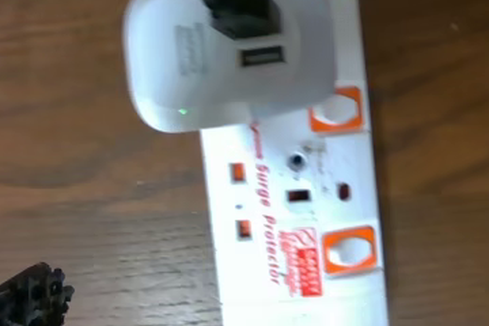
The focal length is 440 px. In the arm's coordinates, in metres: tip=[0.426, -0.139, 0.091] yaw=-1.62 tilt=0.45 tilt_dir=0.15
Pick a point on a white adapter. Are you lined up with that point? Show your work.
White adapter: pixel (228, 53)
Spot straight below the gripper: (282, 221)
Offset right in the image ≈ -0.014 m
Offset up in the image ≈ 0.057 m
Image right, in the arm's axes = (cos(yaw), sin(yaw)) = (cos(-1.62), sin(-1.62)) = (-0.049, -0.999)
Image up, in the arm's axes = (-sin(yaw), cos(yaw)) = (0.999, -0.049)
Move = offset right * image right + offset up * image up = -0.014 * (-0.049, -0.999) + 0.057 * (0.999, -0.049) = (0.058, 0.011) m
New position = tip + move = (0.426, -0.139) + (0.058, 0.011) = (0.484, -0.128) m
Length of the move = sqrt(0.058^2 + 0.011^2) = 0.059 m
Lined up (within 0.02 m)? 0.059 >= 0.02, so no
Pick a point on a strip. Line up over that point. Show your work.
Strip: pixel (295, 294)
Spot straight below the gripper: (282, 221)
Offset right in the image ≈ 0.005 m
Offset up in the image ≈ -0.028 m
Image right, in the arm's axes = (cos(yaw), sin(yaw)) = (cos(-1.62), sin(-1.62)) = (-0.049, -0.999)
Image up, in the arm's axes = (-sin(yaw), cos(yaw)) = (0.999, -0.049)
Move = offset right * image right + offset up * image up = 0.005 * (-0.049, -0.999) + (-0.028) * (0.999, -0.049) = (-0.028, -0.004) m
New position = tip + move = (0.426, -0.139) + (-0.028, -0.004) = (0.398, -0.143) m
Length of the move = sqrt((-0.028)^2 + (-0.004)^2) = 0.028 m
Lined up before the move (within 0.02 m)? 0.028 >= 0.02, so no
